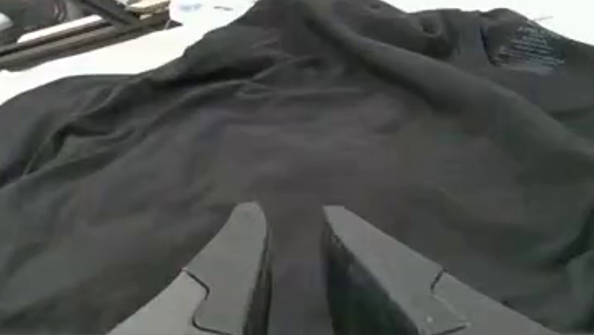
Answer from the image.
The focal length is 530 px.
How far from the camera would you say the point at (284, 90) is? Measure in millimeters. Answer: ~440 millimeters
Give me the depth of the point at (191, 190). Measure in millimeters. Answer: ~349 millimeters
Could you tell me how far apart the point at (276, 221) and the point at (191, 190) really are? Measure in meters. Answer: ~0.072 meters
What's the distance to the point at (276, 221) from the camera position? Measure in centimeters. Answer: ~30.9 centimeters
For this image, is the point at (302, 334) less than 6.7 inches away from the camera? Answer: no
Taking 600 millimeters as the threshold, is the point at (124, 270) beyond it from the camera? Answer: no
